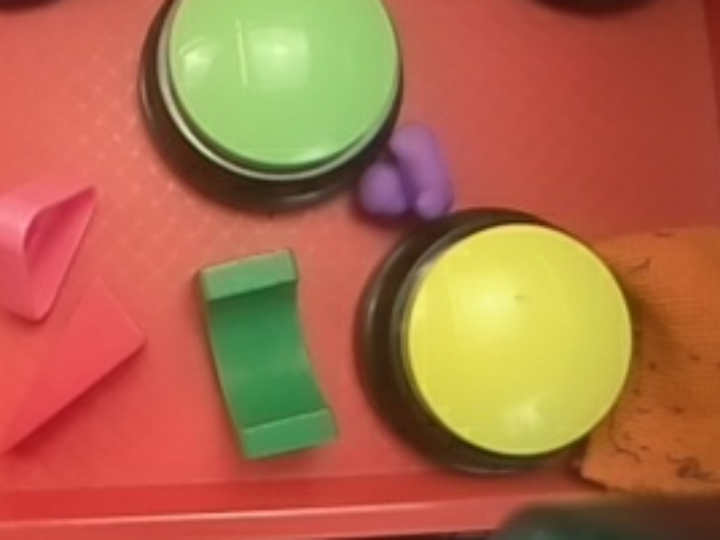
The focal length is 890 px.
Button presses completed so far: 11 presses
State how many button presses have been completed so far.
So far, 11 presses have been completed.
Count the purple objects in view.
There is one purple object in view.
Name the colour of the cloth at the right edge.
The cloth is orange.
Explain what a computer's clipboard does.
A clipboard temporarily holds copied or cut data so it can be pasted elsewhere.
What's the distance from my viewpoint to pixel x=619, y=339?
Along the camera's viewing axis, pixel x=619, y=339 is 29.4 centimeters out.
From this vantage point, how far off is the spot near x=65, y=372?
Relative to the camera, the spot near x=65, y=372 sits at a depth of 25.7 centimeters.
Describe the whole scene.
Several colourful items sit on a red surface with a raised edge, including two round domed buttons with black bases, one light green and one yellow. A green block with a curved cutout lies near a pink looped piece and a flat red piece, with a small purple lumpy object between the buttons. Part of an orange cloth shows on the right.
For this image, determine the depth of pixel x=173, y=401.
From the viewpoint of this photo, pixel x=173, y=401 is 28.8 centimeters away.
